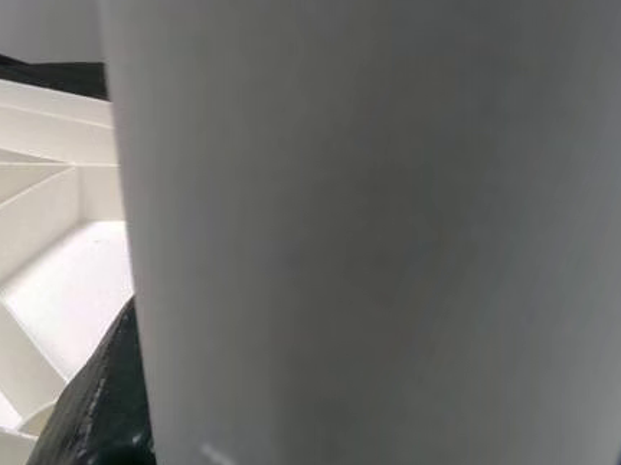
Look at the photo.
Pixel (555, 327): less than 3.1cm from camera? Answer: No.
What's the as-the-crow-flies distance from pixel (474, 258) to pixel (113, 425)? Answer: About 4.0cm.
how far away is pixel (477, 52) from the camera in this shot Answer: About 4.5cm.
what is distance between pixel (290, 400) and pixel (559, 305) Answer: About 2.7cm.
